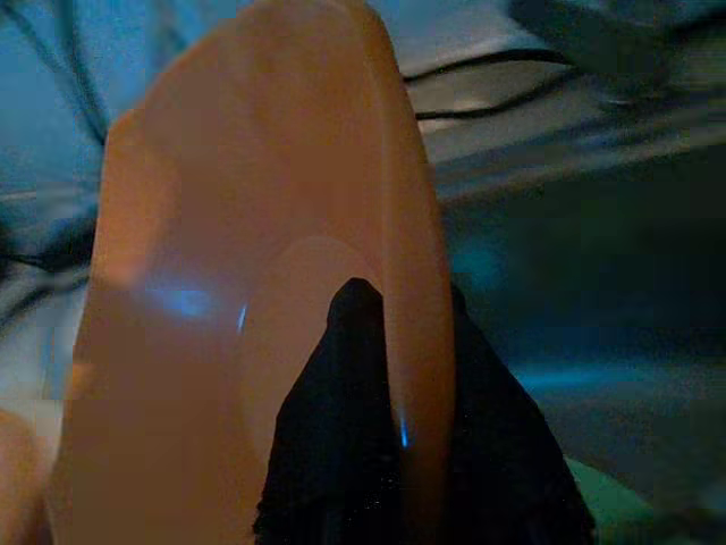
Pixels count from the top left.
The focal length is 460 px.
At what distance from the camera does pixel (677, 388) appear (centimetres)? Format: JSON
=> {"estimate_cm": 28.7}
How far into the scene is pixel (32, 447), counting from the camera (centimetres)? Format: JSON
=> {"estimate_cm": 23.8}
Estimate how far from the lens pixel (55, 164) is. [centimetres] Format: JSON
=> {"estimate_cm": 43.8}
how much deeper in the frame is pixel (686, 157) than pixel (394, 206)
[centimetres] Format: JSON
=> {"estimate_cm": 14.8}
